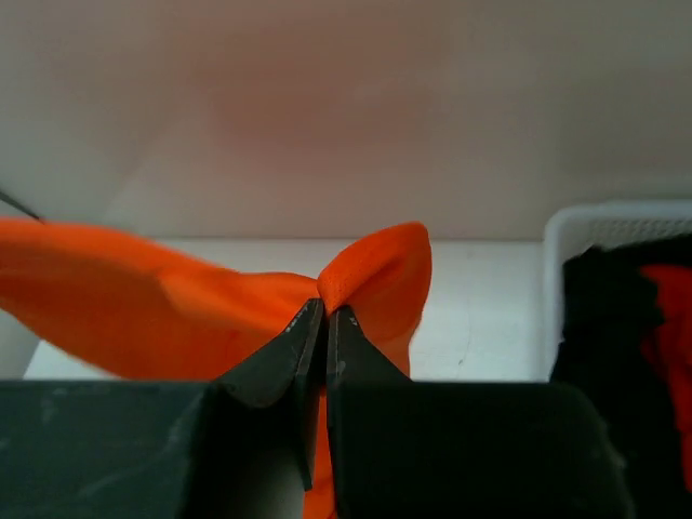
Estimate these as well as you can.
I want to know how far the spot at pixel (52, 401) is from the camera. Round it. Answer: 3 cm
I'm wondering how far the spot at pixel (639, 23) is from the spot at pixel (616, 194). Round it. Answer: 23 cm
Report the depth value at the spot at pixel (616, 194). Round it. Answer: 50 cm
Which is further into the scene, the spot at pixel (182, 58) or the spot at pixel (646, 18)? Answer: The spot at pixel (182, 58)
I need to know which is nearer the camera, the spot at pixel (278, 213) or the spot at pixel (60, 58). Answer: The spot at pixel (60, 58)
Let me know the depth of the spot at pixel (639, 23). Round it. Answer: 31 cm
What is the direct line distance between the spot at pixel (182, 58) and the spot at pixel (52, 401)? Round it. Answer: 44 cm
